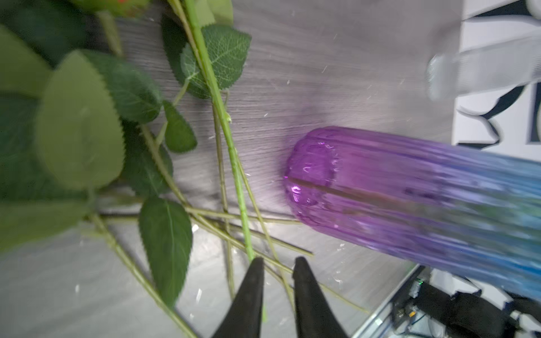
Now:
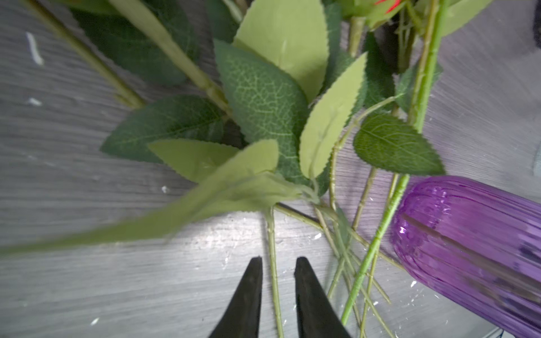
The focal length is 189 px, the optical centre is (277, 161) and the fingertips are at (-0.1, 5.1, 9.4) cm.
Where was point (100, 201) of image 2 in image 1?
out of view
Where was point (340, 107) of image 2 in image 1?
[83, 110]
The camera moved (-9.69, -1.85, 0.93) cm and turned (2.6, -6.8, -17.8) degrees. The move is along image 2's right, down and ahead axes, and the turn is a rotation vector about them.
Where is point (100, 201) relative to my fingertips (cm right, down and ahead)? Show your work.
Match in image 1: out of view, so can't triangulate
Depth by eye ≈ 8.8 cm
Right of the camera ≈ -8.2 cm
Down from the camera ≈ 1.7 cm
Offset = (right, down, depth) − fingertips = (-8.2, 1.7, 8.8) − (-0.1, 5.1, 9.4) = (-8.1, -3.4, -0.6) cm
If I closed now, would that point be between the fingertips? no
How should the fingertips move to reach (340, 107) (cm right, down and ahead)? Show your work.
Match in image 1: (83, 110)
Lens distortion: small
Without the rotation = (83, 110) rotated by (-2.6, 6.8, 17.8) degrees = (146, 76)
Parallax in x = 146 − 340 = -194 px
Pixels from centre = 146 − 277 = -131 px
Depth = (focal length × move right − pixels from centre × move ahead) ÷ parallax = (189 × (-9.69) − (-131) × 0.93) ÷ (-194) = (-1831.41 − (-121.83)) ÷ (-194) = -1709.58 ÷ (-194) = 8.8 cm
Right of the camera = (x − centre x) × depth ÷ focal length = (340 − 277) × 8.8 ÷ 189 = 2.9 cm
Down from the camera = (y − centre y) × depth ÷ focal length = (107 − 161) × 8.8 ÷ 189 = -2.5 cm
Offset = (right, down, depth) − fingertips = (2.9, -2.5, 8.8) − (-0.1, 5.1, 9.4) = (3.0, -7.6, -0.6) cm
If I closed now, would that point be between the fingertips? no
